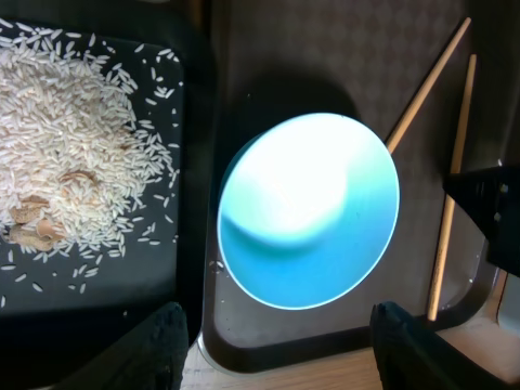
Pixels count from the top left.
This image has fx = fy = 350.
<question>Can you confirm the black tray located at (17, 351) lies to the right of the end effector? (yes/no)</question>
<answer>no</answer>
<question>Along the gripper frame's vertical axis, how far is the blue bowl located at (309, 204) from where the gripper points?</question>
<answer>4 cm down</answer>
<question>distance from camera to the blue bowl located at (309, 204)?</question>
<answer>~25 cm</answer>
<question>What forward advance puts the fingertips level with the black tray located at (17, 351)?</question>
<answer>~7 cm</answer>
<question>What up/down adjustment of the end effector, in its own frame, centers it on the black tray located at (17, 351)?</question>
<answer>9 cm down</answer>
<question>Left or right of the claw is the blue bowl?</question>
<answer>right</answer>
